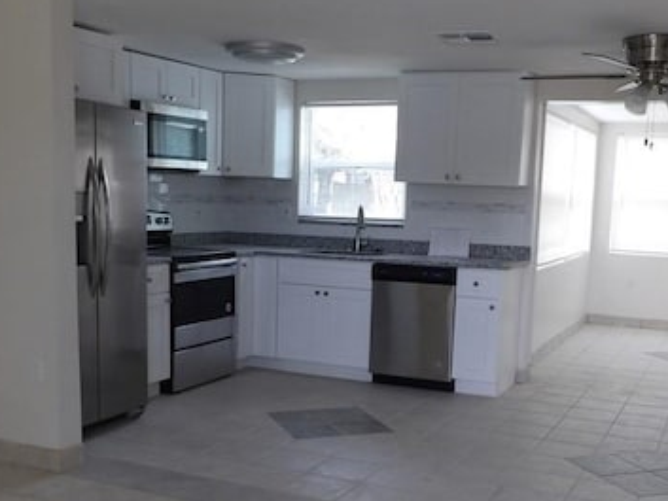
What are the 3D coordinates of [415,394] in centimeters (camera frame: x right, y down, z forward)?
(58, 102, 581)

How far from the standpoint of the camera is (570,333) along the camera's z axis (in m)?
8.43

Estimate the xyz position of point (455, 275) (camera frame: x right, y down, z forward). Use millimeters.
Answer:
(847, 178, 5800)

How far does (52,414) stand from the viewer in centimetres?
403

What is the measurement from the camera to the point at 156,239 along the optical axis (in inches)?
238

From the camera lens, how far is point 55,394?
13.2 ft

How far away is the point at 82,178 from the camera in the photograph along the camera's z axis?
170 inches

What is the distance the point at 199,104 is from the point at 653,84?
3.23 metres

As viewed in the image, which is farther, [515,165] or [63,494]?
[515,165]

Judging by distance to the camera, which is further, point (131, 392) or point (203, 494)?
point (131, 392)

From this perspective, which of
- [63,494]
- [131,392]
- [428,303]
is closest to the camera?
[63,494]

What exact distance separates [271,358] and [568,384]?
7.52ft

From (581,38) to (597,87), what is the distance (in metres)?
1.30

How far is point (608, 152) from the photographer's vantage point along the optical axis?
919 centimetres

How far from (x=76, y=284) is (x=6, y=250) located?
1.20 ft

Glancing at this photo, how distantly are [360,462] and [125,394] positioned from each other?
4.81ft

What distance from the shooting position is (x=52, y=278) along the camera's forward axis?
156 inches

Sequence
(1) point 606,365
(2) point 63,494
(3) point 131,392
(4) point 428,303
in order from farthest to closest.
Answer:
1. (1) point 606,365
2. (4) point 428,303
3. (3) point 131,392
4. (2) point 63,494

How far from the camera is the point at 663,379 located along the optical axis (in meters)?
6.56

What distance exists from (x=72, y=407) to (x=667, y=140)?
7.16 m

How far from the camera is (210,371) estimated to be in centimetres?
590

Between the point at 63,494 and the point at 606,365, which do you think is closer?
the point at 63,494

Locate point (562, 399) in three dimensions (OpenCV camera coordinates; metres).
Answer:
(1.61, 1.06, 5.77)
